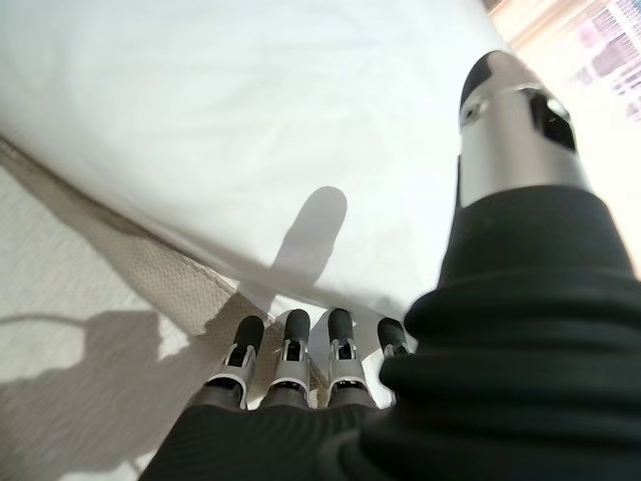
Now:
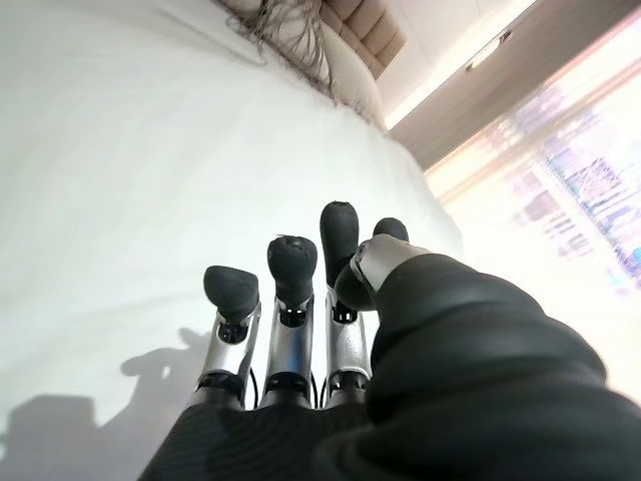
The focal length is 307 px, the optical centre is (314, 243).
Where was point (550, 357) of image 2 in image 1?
on the gripper
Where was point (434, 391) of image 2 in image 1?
on the gripper
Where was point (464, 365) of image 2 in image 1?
on the gripper
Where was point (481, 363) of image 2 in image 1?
on the gripper
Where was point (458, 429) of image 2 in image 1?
on the gripper
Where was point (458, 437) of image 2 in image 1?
on the gripper
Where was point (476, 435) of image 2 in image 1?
on the gripper
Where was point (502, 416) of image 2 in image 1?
on the gripper
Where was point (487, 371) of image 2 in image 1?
on the gripper
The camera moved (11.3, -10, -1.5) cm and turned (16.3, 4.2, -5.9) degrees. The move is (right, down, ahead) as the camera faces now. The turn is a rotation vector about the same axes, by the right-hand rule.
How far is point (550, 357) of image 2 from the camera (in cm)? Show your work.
Match in image 1: it moves with the camera, so can't triangulate
Depth ≈ 4.6 cm
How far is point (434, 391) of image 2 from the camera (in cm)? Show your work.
Match in image 1: it moves with the camera, so can't triangulate
Depth ≈ 4.8 cm
